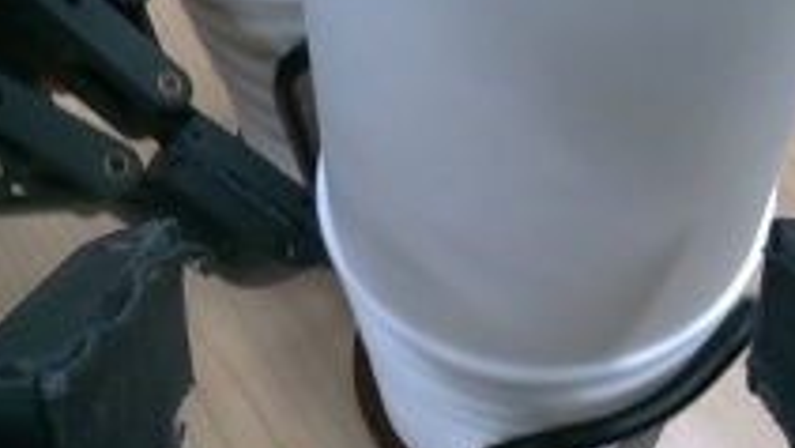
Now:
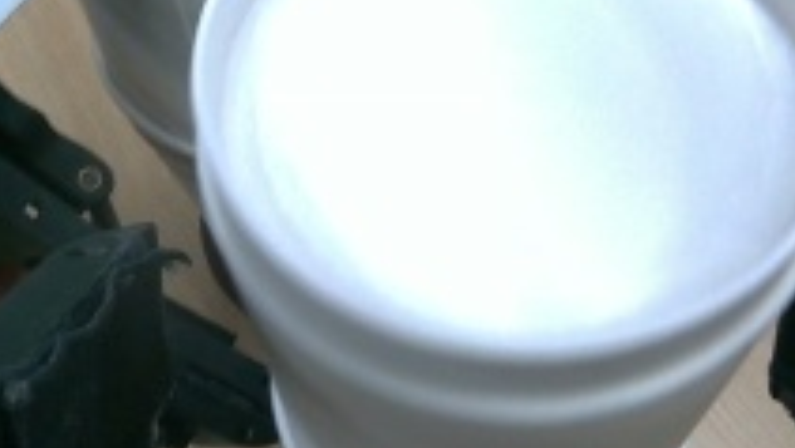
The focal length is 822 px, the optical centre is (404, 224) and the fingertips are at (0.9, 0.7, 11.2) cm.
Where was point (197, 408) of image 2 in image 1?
[237, 215]
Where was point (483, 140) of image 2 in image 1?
out of view
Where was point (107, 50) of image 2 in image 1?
out of view
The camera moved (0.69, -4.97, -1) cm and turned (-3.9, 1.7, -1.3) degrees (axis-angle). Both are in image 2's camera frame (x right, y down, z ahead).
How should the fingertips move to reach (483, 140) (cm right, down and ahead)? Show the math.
Same point in image 1: out of view, so can't triangulate
Depth by eye: about 8.5 cm
Right of the camera = (x - centre x) * depth / focal length = (483 - 404) * 8.5 / 822 = 0.8 cm
Down from the camera = (y - centre y) * depth / focal length = (140 - 224) * 8.5 / 822 = -0.9 cm
Offset = (right, down, depth) - fingertips = (0.8, -0.9, 8.5) - (0.9, 0.7, 11.2) = (-0.1, -1.6, -2.7) cm
Would the fingertips close on that exact spot? no
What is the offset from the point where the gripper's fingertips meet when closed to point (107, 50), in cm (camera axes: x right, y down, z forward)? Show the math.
Same point in image 1: out of view, so can't triangulate
Depth by eye: about 17.8 cm
Right of the camera = (x - centre x) * depth / focal length = (107 - 404) * 17.8 / 822 = -6.4 cm
Down from the camera = (y - centre y) * depth / focal length = (50 - 224) * 17.8 / 822 = -3.8 cm
Offset = (right, down, depth) - fingertips = (-6.4, -3.8, 17.8) - (0.9, 0.7, 11.2) = (-7.3, -4.5, 6.6) cm
Would the fingertips close on that exact spot? no
